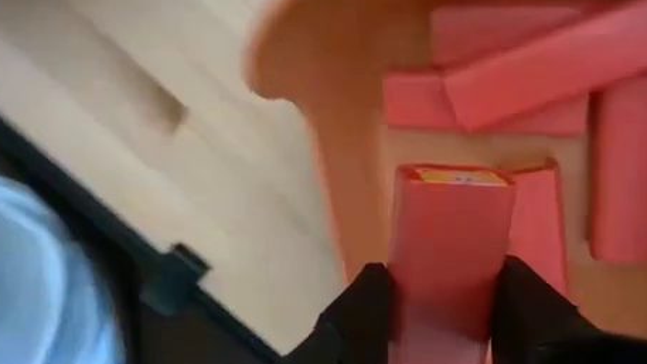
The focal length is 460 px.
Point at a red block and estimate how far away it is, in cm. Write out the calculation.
Location: (640, 36)
Edges: (562, 28), (587, 91)
Span in the image = sqrt((587 - 562)^2 + (91 - 28)^2) = 68 px
Physical span: about 2.4 cm
Depth = focal length * physical span / span in the image = 460 * 2.4 / 68 = 16.2 cm
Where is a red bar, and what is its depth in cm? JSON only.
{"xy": [637, 101], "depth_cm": 16.8}
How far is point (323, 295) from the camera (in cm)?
25.3
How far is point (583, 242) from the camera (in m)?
0.204
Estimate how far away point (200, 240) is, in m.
0.261
